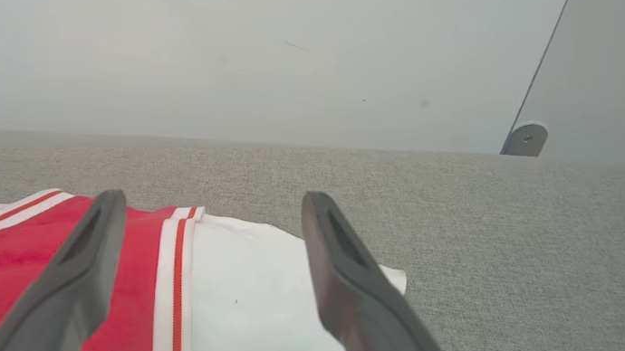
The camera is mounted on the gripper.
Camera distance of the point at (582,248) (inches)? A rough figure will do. 12in
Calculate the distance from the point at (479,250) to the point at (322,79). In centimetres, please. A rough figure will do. 25cm
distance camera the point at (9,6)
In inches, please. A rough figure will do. 15in
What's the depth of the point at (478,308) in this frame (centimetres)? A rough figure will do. 26cm
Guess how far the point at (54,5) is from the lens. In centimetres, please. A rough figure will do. 40cm
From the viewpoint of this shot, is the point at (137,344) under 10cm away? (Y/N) N
